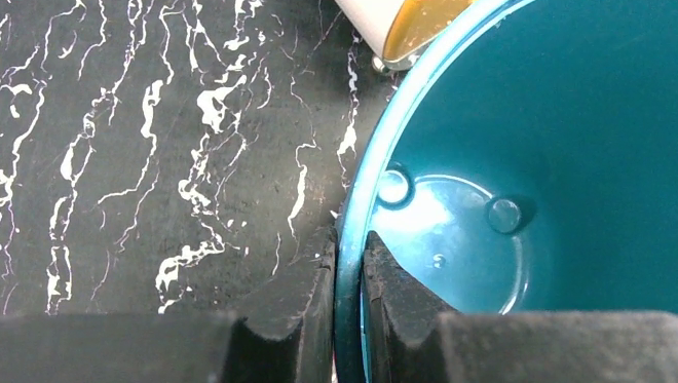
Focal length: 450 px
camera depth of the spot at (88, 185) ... 38.4 centimeters
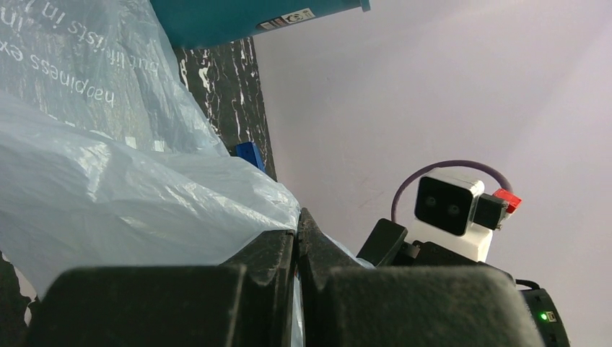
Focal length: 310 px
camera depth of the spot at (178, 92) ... 31.0 centimeters
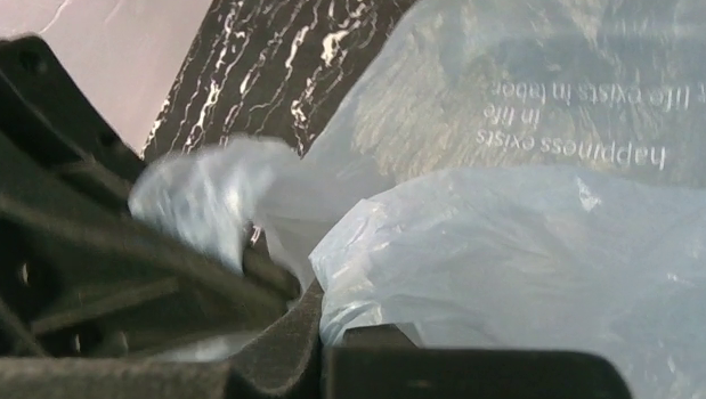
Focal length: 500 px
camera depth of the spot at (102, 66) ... 68.6 centimeters
